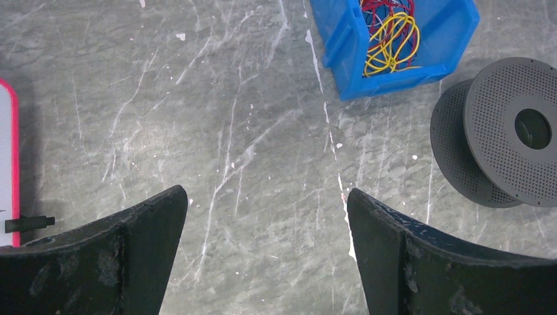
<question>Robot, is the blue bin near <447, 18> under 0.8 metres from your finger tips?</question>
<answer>Yes.</answer>
